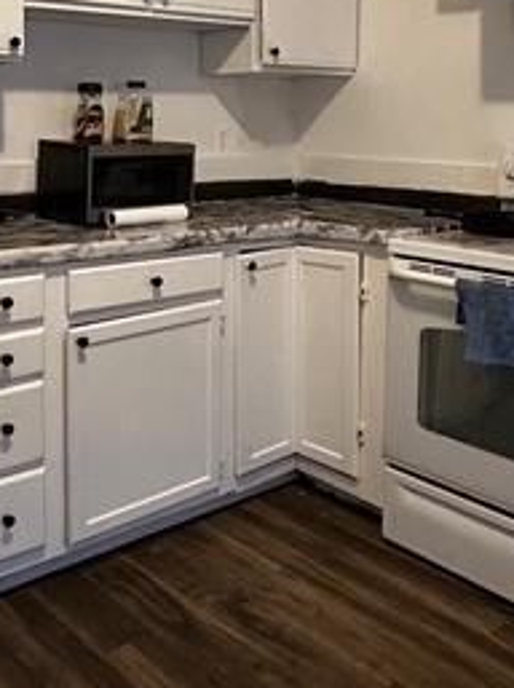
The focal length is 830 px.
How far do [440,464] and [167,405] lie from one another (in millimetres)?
744

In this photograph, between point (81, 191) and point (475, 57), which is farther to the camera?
point (475, 57)

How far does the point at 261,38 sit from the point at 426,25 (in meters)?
0.58

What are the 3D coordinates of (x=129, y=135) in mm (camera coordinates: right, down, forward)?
(-424, -699, 2690)

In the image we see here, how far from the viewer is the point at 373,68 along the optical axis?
2.99 m

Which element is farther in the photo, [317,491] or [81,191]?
[317,491]

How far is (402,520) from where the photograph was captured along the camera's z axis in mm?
2493

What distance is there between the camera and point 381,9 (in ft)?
9.56

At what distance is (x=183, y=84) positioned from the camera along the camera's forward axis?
2.88 metres

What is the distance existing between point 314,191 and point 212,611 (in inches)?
66.4

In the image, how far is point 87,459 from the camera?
7.40ft

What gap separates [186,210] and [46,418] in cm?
73

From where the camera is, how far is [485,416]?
2239 millimetres

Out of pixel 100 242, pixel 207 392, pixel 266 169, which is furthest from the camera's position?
pixel 266 169

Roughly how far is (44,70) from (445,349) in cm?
146

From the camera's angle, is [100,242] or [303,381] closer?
[100,242]

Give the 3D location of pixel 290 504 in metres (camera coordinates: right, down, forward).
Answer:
(0.09, 0.48, 2.79)

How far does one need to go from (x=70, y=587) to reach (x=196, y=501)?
1.52ft

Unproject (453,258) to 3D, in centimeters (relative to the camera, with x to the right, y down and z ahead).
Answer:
(49, -23, 217)

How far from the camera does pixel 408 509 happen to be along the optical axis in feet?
8.11

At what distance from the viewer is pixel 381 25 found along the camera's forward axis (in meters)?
2.93

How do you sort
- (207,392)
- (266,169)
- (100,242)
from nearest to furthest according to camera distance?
(100,242) → (207,392) → (266,169)

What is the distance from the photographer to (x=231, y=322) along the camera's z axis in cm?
251
